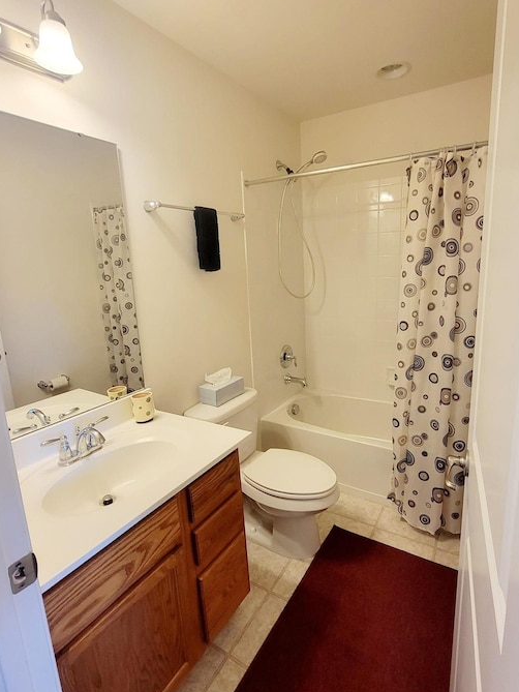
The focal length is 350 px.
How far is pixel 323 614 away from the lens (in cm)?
152

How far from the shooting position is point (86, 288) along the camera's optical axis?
1420 millimetres

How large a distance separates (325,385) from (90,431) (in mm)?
1946

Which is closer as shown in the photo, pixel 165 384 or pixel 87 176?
pixel 87 176

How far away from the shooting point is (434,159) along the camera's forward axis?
5.79 ft

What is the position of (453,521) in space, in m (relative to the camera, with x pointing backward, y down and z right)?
(-1.87, 0.95, 1.05)

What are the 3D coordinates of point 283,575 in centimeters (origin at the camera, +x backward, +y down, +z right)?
(-173, 111, 12)

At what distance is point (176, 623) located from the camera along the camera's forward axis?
1.14m

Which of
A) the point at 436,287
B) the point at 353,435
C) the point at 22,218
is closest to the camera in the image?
the point at 22,218

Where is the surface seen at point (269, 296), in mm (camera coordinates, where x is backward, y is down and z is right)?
(-2398, -338, 73)

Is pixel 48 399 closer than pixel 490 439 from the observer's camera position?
No

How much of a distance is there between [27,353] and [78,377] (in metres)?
0.21

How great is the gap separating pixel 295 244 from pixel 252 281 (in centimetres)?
64

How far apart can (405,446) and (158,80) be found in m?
2.20

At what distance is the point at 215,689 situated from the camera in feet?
4.26

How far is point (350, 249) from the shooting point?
8.42 feet

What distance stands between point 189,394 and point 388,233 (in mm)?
1716

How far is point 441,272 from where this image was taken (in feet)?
5.83

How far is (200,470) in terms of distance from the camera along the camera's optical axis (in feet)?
3.83

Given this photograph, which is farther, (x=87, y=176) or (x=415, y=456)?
(x=415, y=456)

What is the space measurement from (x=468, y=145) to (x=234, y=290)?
138 cm

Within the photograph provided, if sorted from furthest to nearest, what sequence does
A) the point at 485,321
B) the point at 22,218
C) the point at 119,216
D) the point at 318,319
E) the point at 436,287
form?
the point at 318,319, the point at 436,287, the point at 119,216, the point at 22,218, the point at 485,321

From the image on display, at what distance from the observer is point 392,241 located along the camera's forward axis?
240 centimetres
